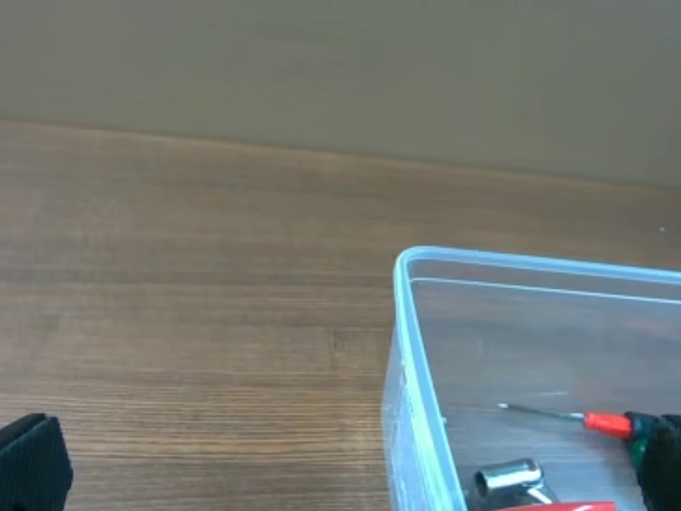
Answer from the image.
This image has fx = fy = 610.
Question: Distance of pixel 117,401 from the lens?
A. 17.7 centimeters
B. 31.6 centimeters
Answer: B. 31.6 centimeters

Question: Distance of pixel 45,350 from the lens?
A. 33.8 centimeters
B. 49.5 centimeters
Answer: A. 33.8 centimeters

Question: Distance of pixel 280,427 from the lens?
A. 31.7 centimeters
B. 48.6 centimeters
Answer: A. 31.7 centimeters

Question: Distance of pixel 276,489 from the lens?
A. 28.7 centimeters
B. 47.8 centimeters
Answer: A. 28.7 centimeters

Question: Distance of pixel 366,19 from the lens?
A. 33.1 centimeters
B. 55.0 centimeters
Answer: B. 55.0 centimeters

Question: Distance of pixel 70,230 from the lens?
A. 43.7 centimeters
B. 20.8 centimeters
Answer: A. 43.7 centimeters

